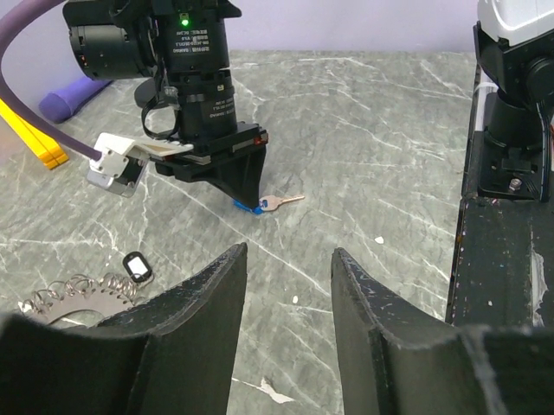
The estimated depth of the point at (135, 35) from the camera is 12.1 inches.
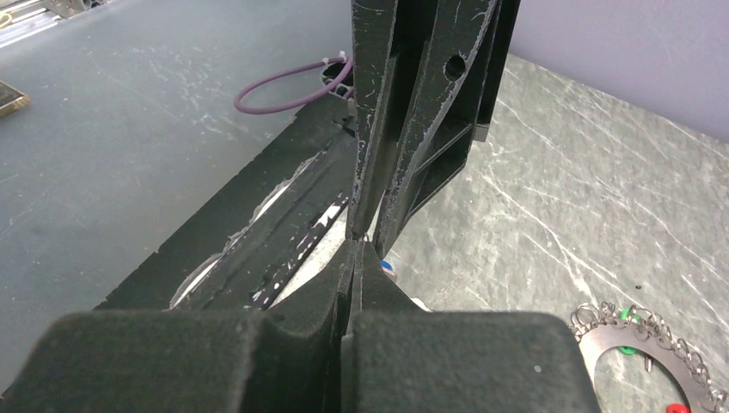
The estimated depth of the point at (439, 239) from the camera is 16.0 inches.
